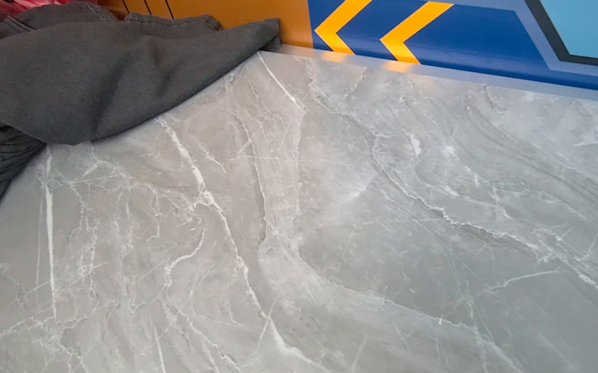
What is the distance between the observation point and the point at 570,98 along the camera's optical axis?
35.4cm

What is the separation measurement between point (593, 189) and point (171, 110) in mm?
410

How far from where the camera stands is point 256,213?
0.335 m

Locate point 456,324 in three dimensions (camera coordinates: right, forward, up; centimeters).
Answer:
(11.0, 25.1, -9.0)

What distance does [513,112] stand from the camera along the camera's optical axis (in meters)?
0.355

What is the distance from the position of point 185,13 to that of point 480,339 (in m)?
0.511

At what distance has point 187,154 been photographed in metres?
0.389

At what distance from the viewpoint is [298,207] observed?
0.332m

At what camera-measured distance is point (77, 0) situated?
1.697 feet

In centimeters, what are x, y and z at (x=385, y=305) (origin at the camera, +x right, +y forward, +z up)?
(6.3, 26.8, -8.0)

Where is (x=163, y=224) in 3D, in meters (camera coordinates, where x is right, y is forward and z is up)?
(-0.112, 0.344, -0.031)

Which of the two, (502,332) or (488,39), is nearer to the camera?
(502,332)

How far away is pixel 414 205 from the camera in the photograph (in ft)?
1.027

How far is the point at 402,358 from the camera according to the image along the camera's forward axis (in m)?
0.246

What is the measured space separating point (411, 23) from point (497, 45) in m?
0.097

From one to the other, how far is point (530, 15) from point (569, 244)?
0.225 meters

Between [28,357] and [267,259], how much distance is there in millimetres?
174

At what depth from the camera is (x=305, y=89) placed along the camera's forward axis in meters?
0.421

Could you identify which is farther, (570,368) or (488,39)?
(488,39)

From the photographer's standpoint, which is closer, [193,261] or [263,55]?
[193,261]

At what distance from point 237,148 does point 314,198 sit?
97 millimetres

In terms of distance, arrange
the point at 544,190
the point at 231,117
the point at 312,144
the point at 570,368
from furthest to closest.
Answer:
the point at 231,117
the point at 312,144
the point at 544,190
the point at 570,368

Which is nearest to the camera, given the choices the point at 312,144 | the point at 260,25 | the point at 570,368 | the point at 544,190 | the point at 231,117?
the point at 570,368
